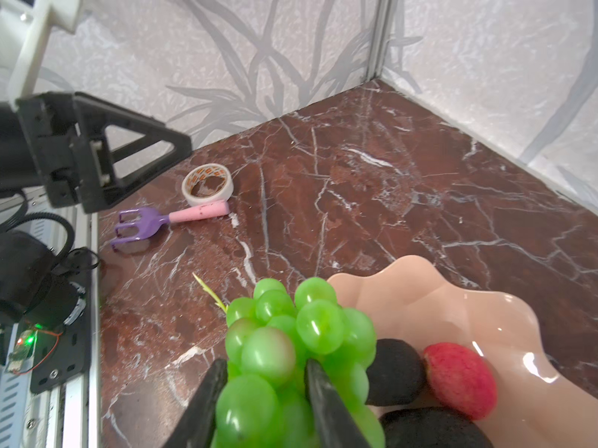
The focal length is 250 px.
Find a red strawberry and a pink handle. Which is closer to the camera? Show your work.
Red strawberry: at (459, 377), depth ≈ 22.6 cm
Pink handle: at (215, 209), depth ≈ 43.4 cm
Compare the depths: 22.6 < 43.4
Closer: red strawberry
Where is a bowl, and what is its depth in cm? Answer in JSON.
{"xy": [419, 310], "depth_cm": 29.3}
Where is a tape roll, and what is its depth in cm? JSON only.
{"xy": [203, 190], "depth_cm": 49.3}
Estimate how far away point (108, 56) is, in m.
0.461
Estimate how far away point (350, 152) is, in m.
0.498
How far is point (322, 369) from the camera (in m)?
0.085
